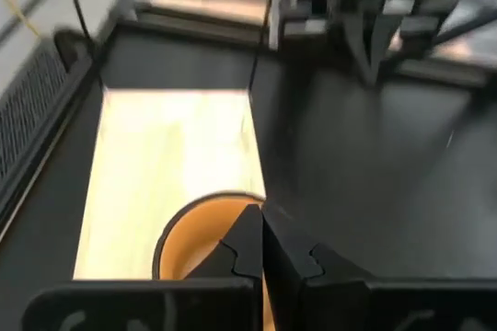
[request] Fingertips to the board near (177,154): how far? Use a full sentence.
[reply] The board near (177,154) lies roughly 265 mm from the fingertips.
